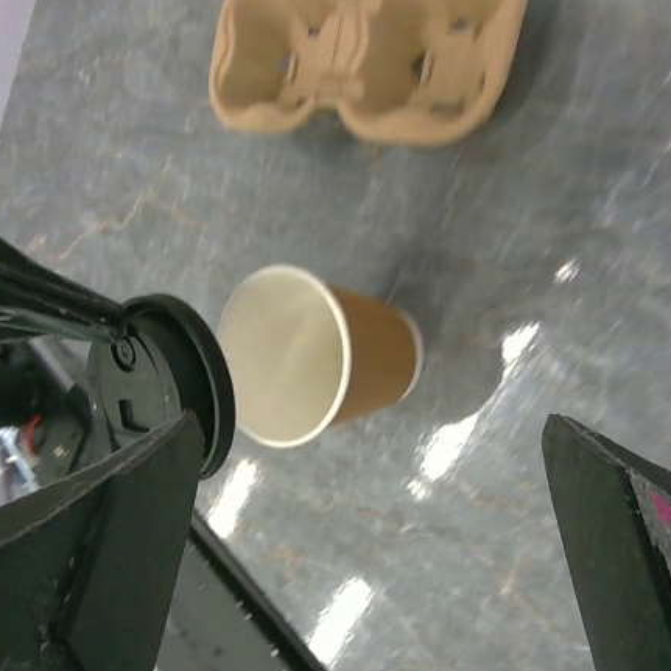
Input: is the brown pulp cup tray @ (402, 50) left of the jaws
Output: Nope.
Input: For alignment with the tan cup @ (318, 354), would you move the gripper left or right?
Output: For the tan cup @ (318, 354), it's left.
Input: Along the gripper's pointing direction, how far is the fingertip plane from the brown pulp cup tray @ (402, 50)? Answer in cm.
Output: 27.4cm.
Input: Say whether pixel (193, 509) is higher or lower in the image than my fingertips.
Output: Pixel (193, 509) is lower in the image.
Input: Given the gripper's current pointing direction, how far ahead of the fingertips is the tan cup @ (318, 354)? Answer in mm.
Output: Something like 123mm.
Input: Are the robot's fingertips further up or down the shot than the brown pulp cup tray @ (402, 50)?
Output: In the shot, the robot's fingertips appear further down.
